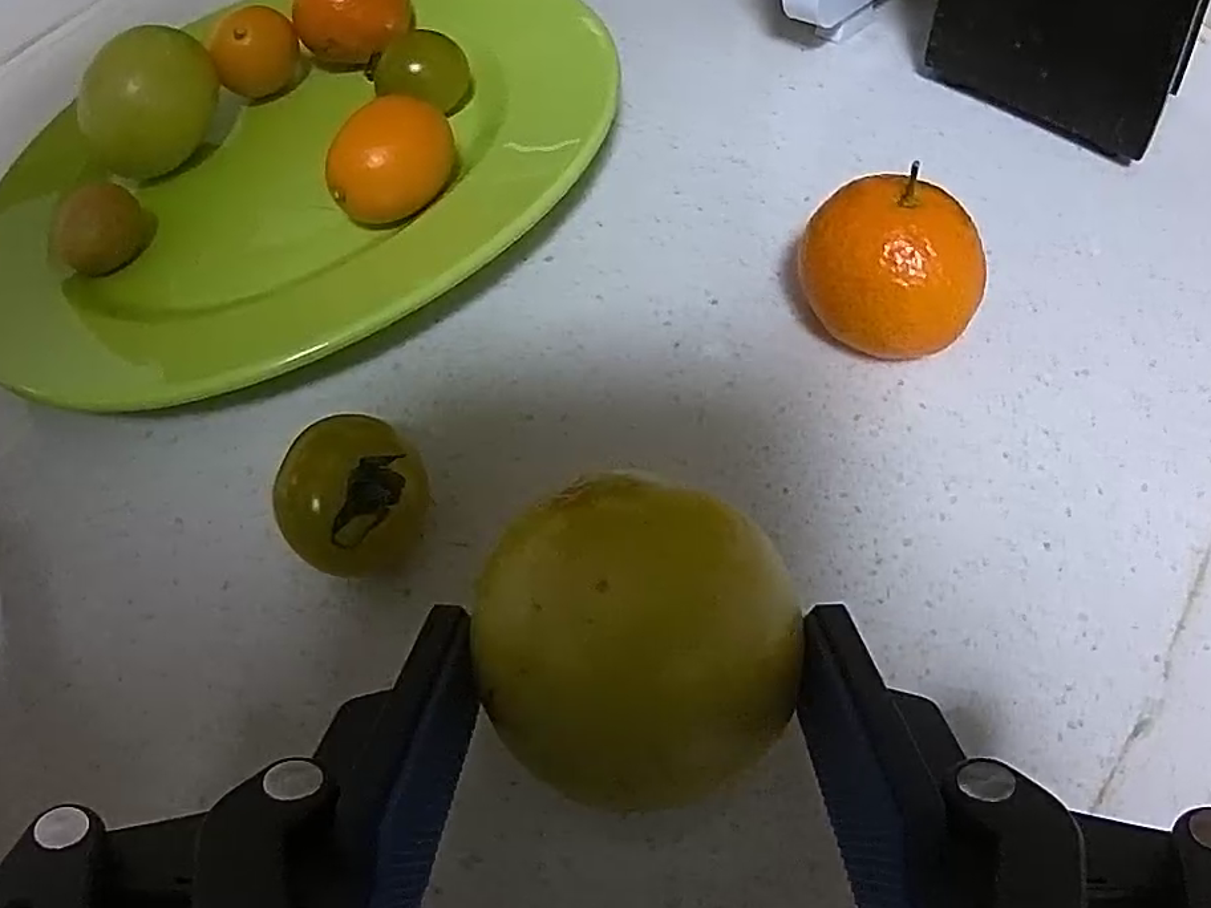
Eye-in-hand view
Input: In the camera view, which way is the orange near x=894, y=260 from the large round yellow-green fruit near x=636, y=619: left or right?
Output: right
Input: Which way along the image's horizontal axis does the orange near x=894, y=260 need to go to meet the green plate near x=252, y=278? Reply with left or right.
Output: left
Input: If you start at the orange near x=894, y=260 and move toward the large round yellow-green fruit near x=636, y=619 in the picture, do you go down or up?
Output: down
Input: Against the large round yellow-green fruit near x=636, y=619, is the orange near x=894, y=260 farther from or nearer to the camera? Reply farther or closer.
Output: farther
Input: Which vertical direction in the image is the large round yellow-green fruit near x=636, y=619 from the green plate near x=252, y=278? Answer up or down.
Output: down
